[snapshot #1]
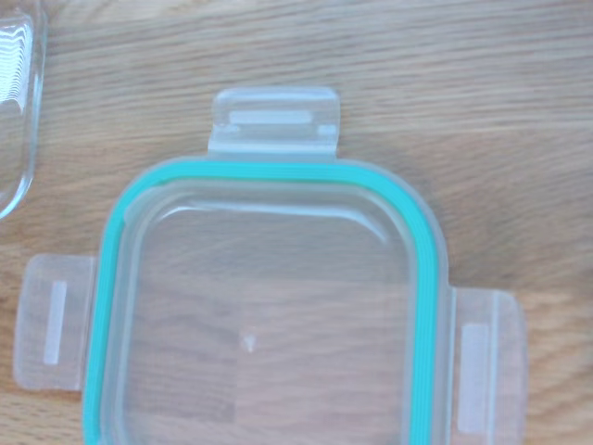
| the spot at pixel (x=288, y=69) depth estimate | 20.8 cm |
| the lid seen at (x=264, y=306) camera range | 19.9 cm |
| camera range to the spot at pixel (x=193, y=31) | 22.1 cm |
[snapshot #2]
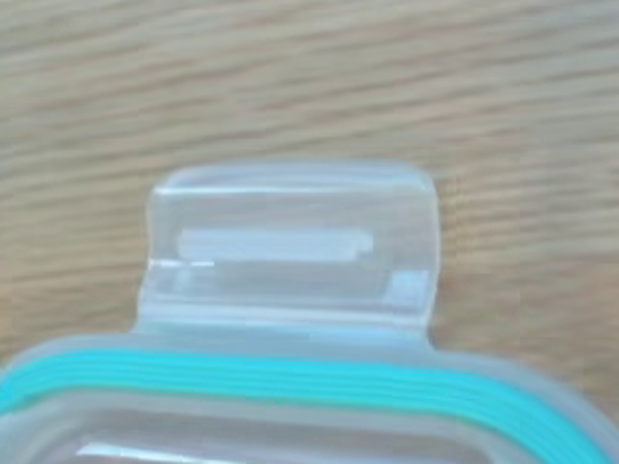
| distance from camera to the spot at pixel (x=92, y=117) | 20.4 cm |
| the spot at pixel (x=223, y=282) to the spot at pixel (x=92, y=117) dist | 3.9 cm |
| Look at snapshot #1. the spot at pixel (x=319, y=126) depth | 19.8 cm |
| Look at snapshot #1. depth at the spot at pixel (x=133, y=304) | 21.3 cm |
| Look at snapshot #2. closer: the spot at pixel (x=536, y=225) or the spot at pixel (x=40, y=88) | The spot at pixel (x=536, y=225) |
